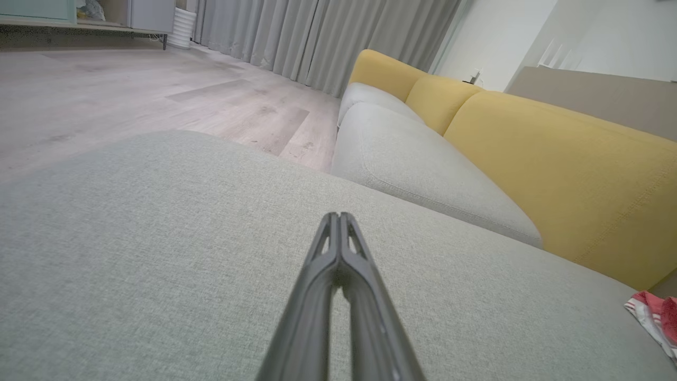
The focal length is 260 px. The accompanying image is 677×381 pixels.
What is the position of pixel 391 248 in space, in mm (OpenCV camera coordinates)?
(59, 52, 285)

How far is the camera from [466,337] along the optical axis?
0.215 metres

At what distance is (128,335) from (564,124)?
113.1cm

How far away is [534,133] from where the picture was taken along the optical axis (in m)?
0.898

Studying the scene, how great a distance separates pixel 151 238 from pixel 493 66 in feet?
7.671

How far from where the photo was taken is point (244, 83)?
7.415 ft

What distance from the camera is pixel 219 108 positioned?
1548 millimetres

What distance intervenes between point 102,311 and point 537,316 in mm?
377

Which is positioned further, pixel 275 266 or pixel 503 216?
pixel 503 216

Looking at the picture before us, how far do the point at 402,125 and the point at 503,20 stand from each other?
165.0 cm

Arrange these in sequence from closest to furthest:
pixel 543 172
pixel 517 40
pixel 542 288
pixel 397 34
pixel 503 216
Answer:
pixel 542 288
pixel 503 216
pixel 543 172
pixel 517 40
pixel 397 34

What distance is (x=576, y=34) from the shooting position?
4.750ft

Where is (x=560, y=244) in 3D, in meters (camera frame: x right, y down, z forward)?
(0.599, 0.116, 0.675)

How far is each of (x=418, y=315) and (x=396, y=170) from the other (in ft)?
1.499

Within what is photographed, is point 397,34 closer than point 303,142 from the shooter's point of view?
No

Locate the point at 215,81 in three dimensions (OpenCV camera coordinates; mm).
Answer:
(-964, -948, 2008)

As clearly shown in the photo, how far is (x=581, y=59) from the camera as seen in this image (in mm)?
1442

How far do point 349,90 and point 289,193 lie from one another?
2161 mm

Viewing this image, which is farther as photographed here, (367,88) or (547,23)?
(367,88)

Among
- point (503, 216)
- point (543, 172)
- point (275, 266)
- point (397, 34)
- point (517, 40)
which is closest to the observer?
point (275, 266)

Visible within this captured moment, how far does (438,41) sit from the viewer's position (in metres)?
3.172

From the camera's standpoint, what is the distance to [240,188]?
29.2 cm

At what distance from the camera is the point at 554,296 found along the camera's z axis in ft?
1.038
